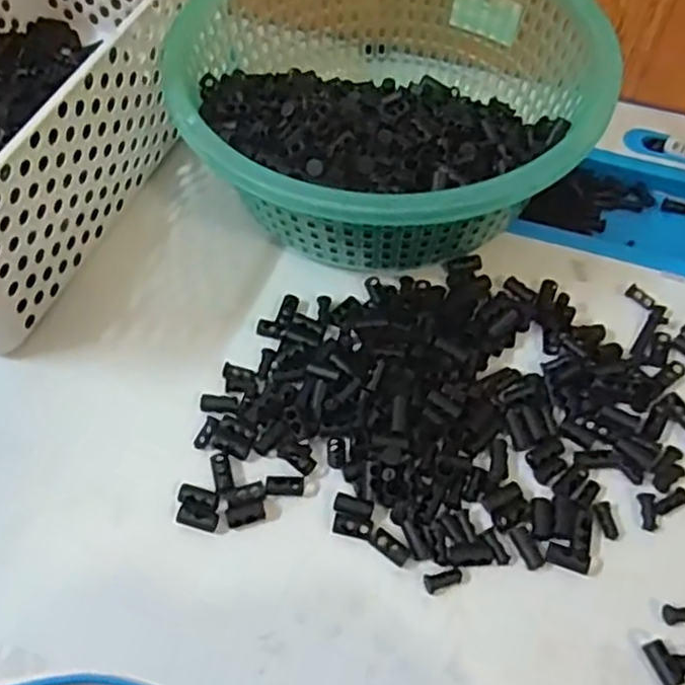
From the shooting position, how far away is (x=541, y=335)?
38.8 cm

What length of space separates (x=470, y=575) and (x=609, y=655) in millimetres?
62

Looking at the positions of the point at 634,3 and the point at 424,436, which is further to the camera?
the point at 634,3

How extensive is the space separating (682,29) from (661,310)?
19.4 centimetres

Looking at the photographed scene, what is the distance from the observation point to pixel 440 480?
339 mm

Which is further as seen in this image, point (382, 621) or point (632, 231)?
point (632, 231)

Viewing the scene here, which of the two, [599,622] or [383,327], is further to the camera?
[383,327]

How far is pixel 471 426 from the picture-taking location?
35.2 cm

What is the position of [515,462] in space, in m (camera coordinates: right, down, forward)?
(0.082, 0.057, 0.348)

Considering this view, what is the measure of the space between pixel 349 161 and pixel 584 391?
164 mm

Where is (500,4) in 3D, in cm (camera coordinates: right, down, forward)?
(10.0, -21.4, 45.3)

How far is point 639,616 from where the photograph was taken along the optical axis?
0.32 meters

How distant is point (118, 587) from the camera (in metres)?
0.32

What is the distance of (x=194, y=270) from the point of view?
0.42m

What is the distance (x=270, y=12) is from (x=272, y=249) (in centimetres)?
16.4

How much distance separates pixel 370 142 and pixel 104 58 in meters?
0.14

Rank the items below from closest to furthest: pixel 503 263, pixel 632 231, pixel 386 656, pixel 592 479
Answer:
1. pixel 386 656
2. pixel 592 479
3. pixel 503 263
4. pixel 632 231

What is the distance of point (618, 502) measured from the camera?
1.110 ft

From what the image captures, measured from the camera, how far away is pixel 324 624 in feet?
1.02

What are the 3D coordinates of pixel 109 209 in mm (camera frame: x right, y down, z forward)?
(-134, -77, 411)

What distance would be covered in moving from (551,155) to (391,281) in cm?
11.0

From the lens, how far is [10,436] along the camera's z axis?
1.172ft

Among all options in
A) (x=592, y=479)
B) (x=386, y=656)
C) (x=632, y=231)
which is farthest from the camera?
(x=632, y=231)
